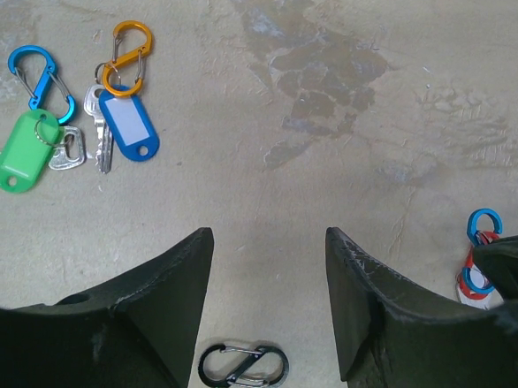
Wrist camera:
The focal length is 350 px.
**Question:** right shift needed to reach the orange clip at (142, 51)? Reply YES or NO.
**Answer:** NO

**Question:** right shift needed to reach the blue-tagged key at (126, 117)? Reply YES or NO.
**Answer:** NO

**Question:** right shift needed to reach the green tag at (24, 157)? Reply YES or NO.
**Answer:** NO

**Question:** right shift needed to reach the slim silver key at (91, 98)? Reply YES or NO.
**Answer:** NO

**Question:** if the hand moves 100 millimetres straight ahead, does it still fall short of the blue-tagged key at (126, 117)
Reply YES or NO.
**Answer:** NO

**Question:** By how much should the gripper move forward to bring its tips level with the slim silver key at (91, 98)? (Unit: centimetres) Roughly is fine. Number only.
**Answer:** 9

